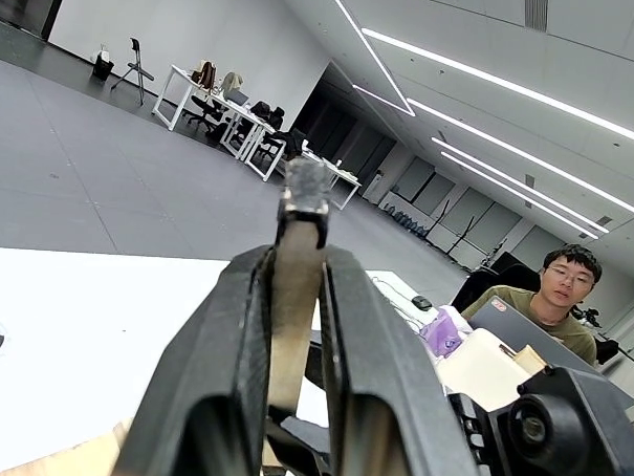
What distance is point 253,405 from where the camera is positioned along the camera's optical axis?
6.3 centimetres

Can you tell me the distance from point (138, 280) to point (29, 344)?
16.4 centimetres

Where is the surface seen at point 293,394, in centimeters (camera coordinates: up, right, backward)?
(-5.6, -0.8, -11.3)

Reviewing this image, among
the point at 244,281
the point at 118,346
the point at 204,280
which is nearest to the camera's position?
the point at 244,281

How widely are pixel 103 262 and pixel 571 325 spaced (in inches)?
56.59

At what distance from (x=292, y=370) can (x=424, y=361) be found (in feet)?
0.183

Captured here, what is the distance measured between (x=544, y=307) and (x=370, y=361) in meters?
1.382

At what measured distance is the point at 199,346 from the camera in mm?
62

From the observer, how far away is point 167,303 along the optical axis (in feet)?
1.460

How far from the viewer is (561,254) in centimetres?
113.0

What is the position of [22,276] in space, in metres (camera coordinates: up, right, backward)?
(-0.043, -0.331, -0.352)

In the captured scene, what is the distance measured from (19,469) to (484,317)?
1076 mm

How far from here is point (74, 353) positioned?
0.315m

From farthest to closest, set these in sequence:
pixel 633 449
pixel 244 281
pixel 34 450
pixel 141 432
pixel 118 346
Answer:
pixel 118 346
pixel 34 450
pixel 633 449
pixel 244 281
pixel 141 432

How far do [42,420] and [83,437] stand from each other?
0.114 ft

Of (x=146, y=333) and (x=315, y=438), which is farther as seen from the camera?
(x=146, y=333)

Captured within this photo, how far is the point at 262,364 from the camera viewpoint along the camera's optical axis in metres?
0.072

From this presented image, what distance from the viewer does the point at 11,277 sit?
13.44 inches

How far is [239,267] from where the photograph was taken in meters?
0.082

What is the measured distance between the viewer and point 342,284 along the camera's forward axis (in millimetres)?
74

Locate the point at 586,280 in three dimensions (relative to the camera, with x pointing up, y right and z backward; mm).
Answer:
(-144, 906, -1071)

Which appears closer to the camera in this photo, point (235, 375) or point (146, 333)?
point (235, 375)

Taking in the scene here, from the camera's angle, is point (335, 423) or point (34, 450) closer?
point (335, 423)
